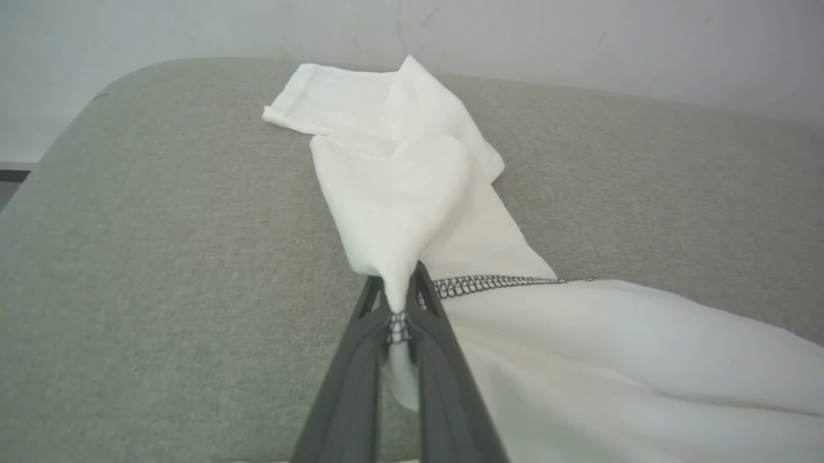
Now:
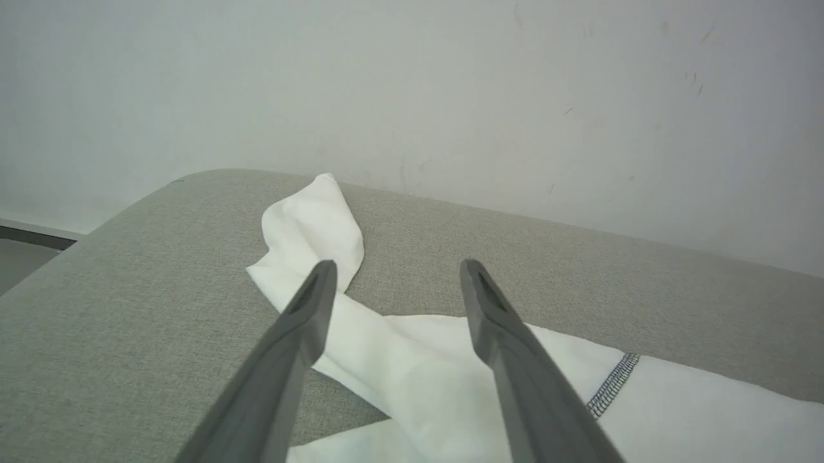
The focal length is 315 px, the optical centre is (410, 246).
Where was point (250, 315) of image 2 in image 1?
[239, 314]
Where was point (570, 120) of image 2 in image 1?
out of view
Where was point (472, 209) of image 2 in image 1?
[506, 90]
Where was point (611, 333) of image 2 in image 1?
[701, 274]
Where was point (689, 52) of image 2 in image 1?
out of view
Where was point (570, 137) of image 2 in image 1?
out of view
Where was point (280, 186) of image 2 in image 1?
[237, 84]
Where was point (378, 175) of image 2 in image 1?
[367, 41]
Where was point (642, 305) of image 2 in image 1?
[733, 224]
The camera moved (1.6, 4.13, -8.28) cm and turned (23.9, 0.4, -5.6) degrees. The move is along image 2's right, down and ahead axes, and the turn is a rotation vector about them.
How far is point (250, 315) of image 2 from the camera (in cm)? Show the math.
In image 1: (239, 314)
Lens distortion: small
With the camera's turn undone = (239, 314) rotated by (-23.9, -0.4, 5.6) degrees = (188, 453)
Disparity in y = 453 - 315 = 138 px
Pixels from centre = 453 - 246 = 207 px
Depth = (focal length * move down - pixels from centre * move ahead) / disparity = (315 * 4.13 - 207 * (-8.28)) / 138 = (1300.95 - (-1713.96)) / 138 = 3014.91 / 138 = 21.8 cm
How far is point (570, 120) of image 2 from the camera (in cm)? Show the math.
In image 1: out of view, so can't triangulate
Depth ~ 49.0 cm
